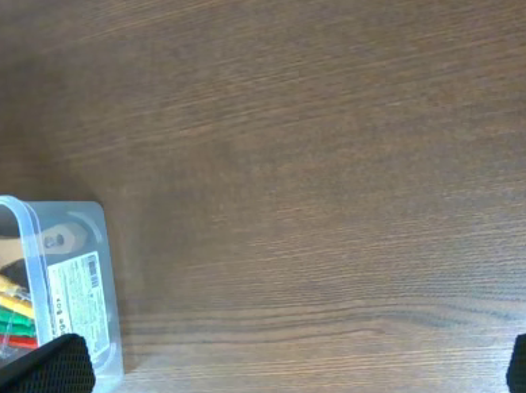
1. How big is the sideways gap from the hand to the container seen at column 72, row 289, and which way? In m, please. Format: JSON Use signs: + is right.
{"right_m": -0.164}
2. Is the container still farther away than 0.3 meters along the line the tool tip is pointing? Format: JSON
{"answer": false}
